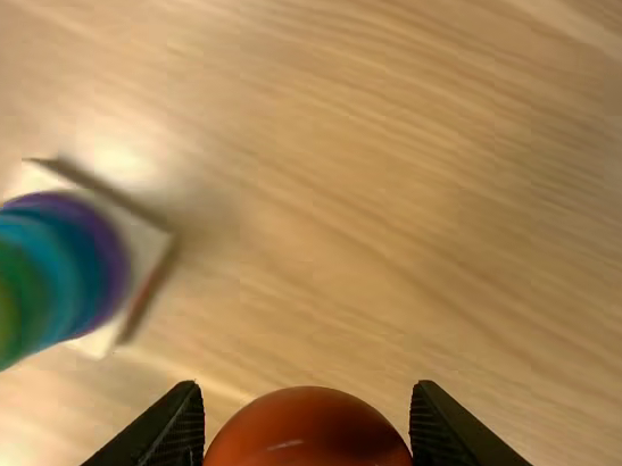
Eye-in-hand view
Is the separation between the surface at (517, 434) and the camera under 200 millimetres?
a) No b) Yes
a)

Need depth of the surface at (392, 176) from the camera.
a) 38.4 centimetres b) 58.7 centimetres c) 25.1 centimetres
c)

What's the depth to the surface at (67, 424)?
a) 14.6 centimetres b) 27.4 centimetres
b)

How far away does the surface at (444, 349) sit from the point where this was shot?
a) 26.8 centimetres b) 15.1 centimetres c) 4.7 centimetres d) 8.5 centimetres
a)

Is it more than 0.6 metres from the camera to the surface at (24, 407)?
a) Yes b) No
b)

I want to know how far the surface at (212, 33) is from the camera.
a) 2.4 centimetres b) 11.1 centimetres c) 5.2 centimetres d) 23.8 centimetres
d)

